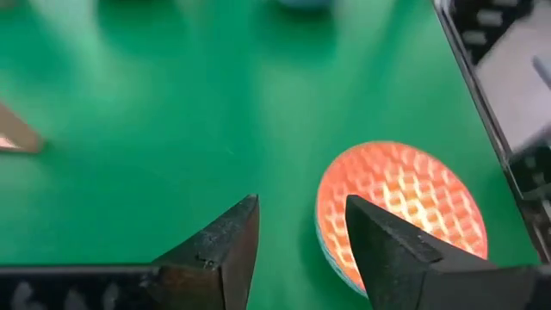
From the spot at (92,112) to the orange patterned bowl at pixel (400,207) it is 31.5 cm.
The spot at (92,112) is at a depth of 28.8 cm.
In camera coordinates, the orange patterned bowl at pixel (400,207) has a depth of 23.7 cm.
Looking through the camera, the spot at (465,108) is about 32.9 cm away.
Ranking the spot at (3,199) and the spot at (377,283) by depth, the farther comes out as the spot at (3,199).
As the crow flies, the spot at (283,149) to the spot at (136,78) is 18.9 cm.
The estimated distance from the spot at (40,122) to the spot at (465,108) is 46.6 cm.
